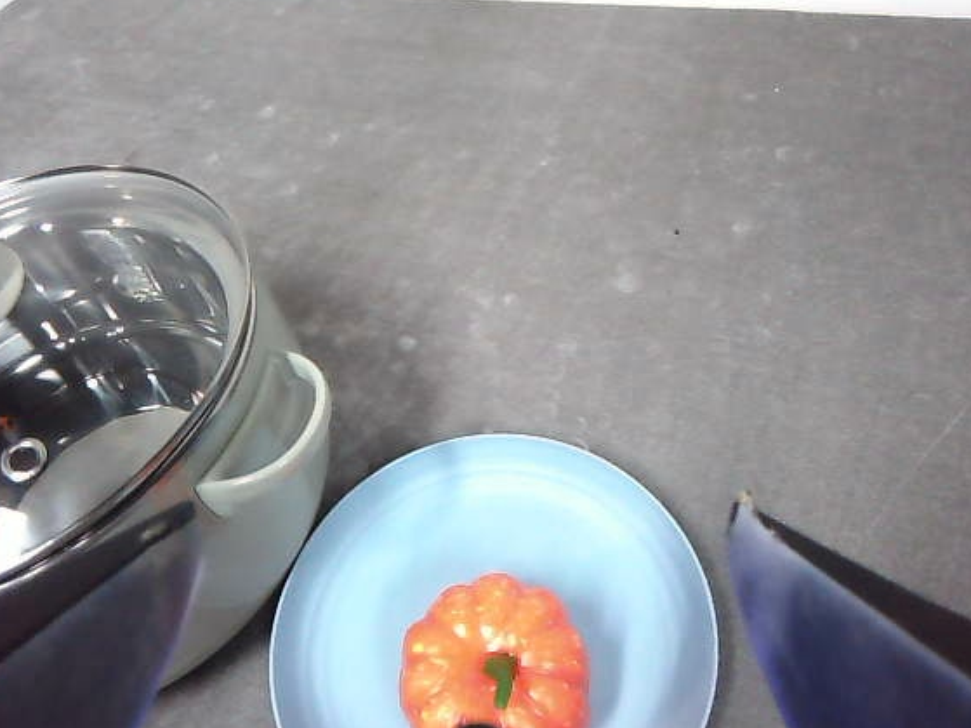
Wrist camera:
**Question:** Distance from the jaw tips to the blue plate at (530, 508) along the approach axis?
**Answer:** About 23.6 cm along the axis.

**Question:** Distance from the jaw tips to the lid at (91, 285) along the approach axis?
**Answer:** About 29.2 cm along the axis.

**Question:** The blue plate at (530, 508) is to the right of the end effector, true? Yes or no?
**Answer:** yes

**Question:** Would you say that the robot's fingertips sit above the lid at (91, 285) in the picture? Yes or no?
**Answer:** No.

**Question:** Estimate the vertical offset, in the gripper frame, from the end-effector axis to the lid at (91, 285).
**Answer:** Move 3.7 cm down.

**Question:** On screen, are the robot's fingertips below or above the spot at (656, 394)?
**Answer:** The robot's fingertips appear below the spot at (656, 394) in the image.

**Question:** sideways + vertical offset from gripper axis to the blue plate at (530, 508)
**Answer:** Shift 3.4 cm right and 14.0 cm down.

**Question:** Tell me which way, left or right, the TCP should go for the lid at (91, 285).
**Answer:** Confirmed: left.

